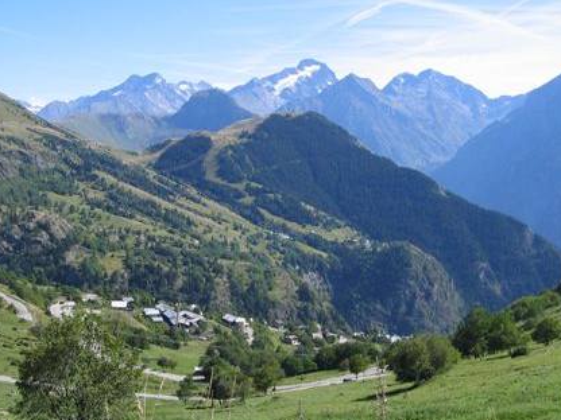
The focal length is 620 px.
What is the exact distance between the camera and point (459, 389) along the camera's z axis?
170 ft

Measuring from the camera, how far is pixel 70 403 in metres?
28.4

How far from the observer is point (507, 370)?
187 ft

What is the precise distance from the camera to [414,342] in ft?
241

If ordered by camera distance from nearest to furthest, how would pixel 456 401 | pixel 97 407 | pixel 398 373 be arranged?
pixel 97 407
pixel 456 401
pixel 398 373

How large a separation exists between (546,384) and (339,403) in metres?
24.6

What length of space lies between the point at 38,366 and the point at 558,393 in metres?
30.7

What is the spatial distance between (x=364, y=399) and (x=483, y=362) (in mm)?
18995

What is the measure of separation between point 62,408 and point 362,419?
84.7ft

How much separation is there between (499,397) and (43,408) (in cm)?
2916

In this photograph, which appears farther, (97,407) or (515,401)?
(515,401)

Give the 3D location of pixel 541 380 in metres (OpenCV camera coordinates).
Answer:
(18.25, 11.96, 44.00)

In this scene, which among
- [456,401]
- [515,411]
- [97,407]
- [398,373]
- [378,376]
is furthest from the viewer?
[398,373]

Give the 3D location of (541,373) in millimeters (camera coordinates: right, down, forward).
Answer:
(19954, 12564, 48115)

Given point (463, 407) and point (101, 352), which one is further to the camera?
point (463, 407)

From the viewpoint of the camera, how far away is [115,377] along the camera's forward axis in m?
29.0

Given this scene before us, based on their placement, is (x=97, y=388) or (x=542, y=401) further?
(x=542, y=401)

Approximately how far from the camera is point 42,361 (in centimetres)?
3061

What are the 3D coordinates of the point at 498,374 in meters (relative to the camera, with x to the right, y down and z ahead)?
(19.36, 14.73, 55.77)

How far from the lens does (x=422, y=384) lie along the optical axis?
2616 inches

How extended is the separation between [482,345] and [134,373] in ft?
204

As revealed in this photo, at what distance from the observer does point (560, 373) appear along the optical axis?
4515 cm

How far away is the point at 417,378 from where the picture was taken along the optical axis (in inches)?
2687
